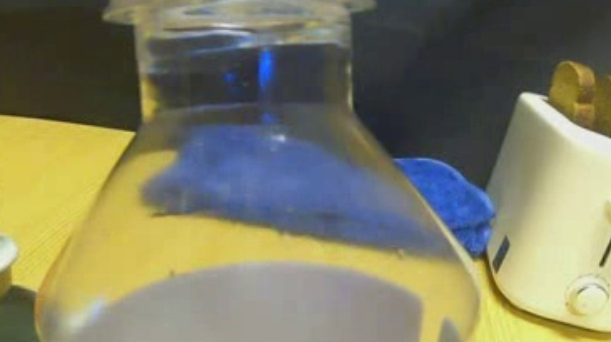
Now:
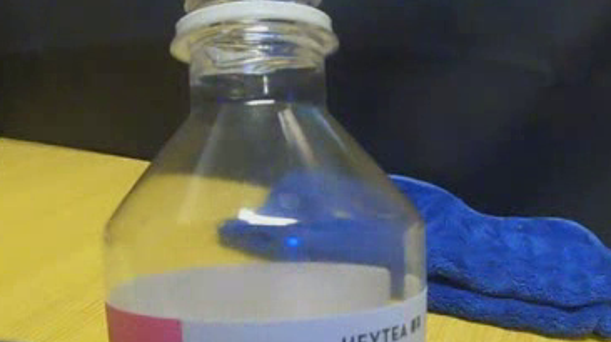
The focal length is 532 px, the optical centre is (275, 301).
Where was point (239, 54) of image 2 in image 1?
moved
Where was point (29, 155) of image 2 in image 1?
out of view
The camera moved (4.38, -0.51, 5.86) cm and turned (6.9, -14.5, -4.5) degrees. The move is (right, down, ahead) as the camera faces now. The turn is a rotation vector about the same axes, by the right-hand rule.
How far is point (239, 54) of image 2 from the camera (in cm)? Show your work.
In image 1: it moved, so can't triangulate
Depth ≈ 9.0 cm
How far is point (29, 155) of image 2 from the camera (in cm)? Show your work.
In image 1: out of view, so can't triangulate
Depth ≈ 68.7 cm
